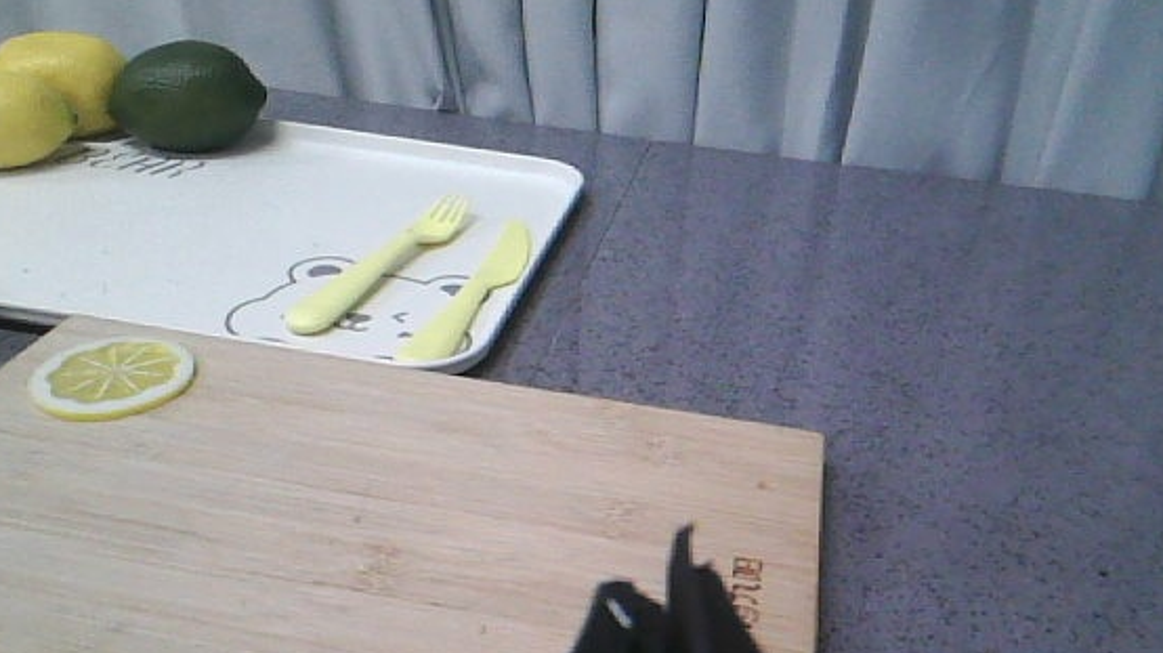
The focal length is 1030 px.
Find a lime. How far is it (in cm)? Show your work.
Pixel: (189, 97)
Endpoints: (161, 148), (213, 45)
Size in pixels = √((213 − 161)² + (148 − 45)²) = 115 px
True size ≈ 7.0 cm
Distance = focal length × true size / size in pixels = 1030 × 7.0 / 115 = 62.7 cm
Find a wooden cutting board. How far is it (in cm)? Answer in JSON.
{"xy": [282, 597], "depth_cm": 32.2}
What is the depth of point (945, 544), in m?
0.394
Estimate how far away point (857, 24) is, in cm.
69.7
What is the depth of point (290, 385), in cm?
42.1
